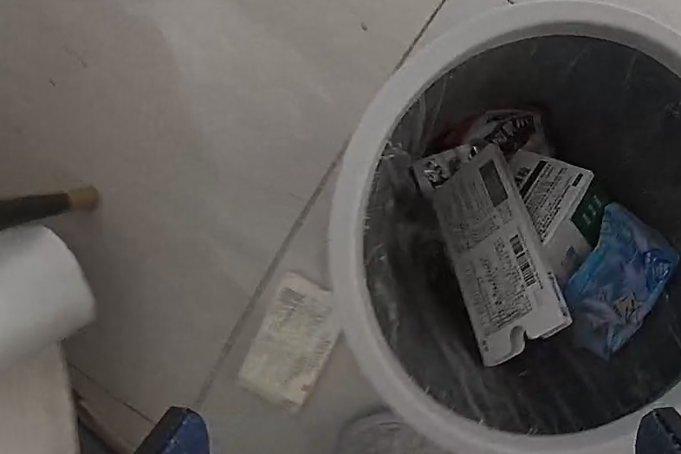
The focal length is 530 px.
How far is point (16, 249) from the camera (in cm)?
35.4
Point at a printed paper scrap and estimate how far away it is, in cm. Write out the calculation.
Pixel: (294, 341)
Edge pixels: (258, 327), (329, 358)
Size in the image = √((329 - 258)² + (358 - 327)²) = 77 px
Actual size ≈ 8.1 cm
Distance from the camera = focal length · actual size / size in the image = 530 · 8.1 / 77 = 55.8 cm
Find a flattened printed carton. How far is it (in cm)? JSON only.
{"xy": [497, 242], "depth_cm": 37.7}
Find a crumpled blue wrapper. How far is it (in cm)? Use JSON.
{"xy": [623, 281], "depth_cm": 35.5}
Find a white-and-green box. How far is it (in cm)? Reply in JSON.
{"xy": [567, 203], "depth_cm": 36.3}
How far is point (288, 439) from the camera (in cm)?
55.8
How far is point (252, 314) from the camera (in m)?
0.531
